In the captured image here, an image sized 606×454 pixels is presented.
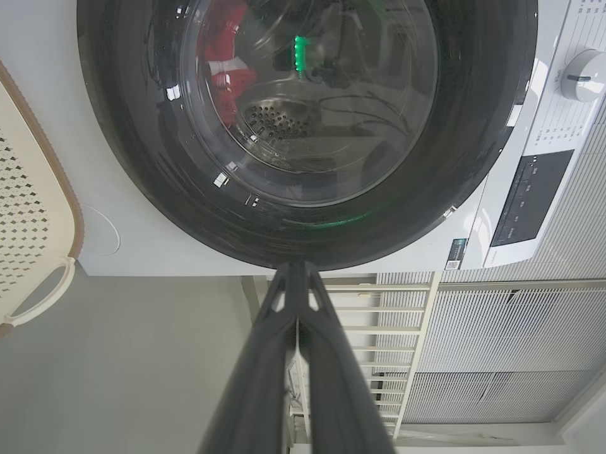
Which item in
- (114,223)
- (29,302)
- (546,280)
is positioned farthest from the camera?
(546,280)

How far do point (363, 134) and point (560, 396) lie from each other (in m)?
3.463

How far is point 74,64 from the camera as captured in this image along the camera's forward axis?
374mm

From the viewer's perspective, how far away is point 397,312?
6.262 ft

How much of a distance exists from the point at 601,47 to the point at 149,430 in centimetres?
115.2

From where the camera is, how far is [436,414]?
2833 mm

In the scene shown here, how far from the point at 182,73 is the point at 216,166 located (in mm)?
123

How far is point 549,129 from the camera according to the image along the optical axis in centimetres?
40.2

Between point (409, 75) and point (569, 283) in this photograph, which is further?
point (569, 283)

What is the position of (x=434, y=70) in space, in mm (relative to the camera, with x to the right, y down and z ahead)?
(149, -177, 354)

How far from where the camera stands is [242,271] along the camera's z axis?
551 mm

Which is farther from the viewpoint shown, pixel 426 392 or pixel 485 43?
pixel 426 392

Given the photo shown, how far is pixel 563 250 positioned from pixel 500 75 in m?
1.898

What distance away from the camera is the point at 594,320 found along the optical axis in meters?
1.988

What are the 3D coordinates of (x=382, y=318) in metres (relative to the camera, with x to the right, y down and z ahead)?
(0.517, 0.597, 1.968)

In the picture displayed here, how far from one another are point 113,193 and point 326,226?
1.106 ft

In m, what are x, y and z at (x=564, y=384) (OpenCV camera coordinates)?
(2.208, 1.324, 2.460)

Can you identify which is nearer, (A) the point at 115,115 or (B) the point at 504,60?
(B) the point at 504,60

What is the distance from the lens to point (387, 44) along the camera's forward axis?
1.246ft

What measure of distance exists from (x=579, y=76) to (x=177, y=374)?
44.70 inches

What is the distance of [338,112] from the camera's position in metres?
0.446

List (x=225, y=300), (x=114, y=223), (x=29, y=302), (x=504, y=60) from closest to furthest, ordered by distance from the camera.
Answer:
(x=504, y=60) < (x=29, y=302) < (x=114, y=223) < (x=225, y=300)

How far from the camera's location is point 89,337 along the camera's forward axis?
1.987ft
